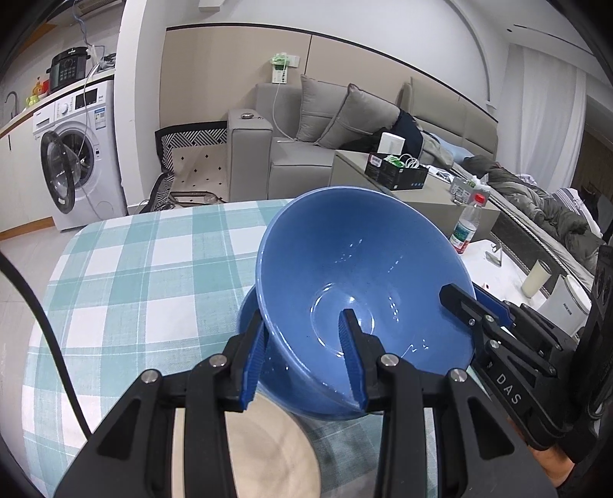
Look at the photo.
Prompt: Estimate how far the checked tablecloth near (153, 276) lies from the grey sofa near (307, 153) in the physical scene.
(A) 0.580 meters
(B) 1.092 meters
(C) 2.055 meters
Response: B

Prompt: The point at (274, 57) is how far from the camera?
(A) 1.672 meters
(B) 2.403 meters
(C) 1.164 meters
Response: C

Prompt: How far does the checked tablecloth near (153, 276) lie from the point of view of this shot?
(A) 1.032 meters
(B) 0.323 meters
(C) 1.843 meters
(D) 0.577 meters
Response: B

Prompt: Depth of the grey sofa near (307, 153) from the viewer?
(A) 0.496 meters
(B) 0.318 meters
(C) 1.207 meters
(D) 0.774 meters
Response: C

Prompt: I'm trying to figure out how much farther back the point at (333, 183) is than the point at (216, 337). Any idea?
(A) 0.979 meters
(B) 0.289 meters
(C) 0.652 meters
(D) 0.434 meters
Response: C

Prompt: Work out how far the point at (120, 172) is from the camera's viewpoint.
(A) 0.343 meters
(B) 0.573 meters
(C) 0.205 meters
(D) 0.957 meters
Response: D

